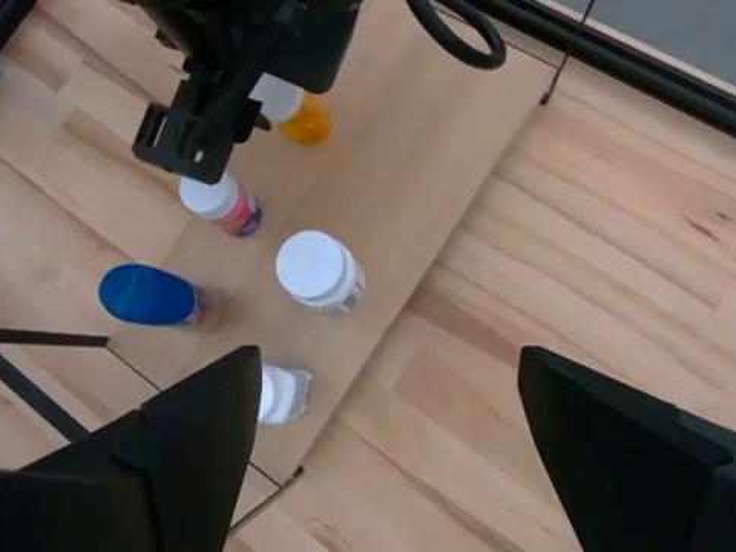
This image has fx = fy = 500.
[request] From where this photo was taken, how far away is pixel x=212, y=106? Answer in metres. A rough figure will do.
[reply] ~0.27 metres
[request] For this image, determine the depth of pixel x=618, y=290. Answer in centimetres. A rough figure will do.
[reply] ~42 centimetres
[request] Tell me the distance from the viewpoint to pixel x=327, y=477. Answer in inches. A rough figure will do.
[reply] ~17 inches
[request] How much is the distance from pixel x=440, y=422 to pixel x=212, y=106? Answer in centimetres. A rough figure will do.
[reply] ~30 centimetres
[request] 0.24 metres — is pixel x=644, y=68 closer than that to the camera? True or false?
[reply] false
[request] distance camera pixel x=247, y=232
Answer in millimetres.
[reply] ~412 millimetres
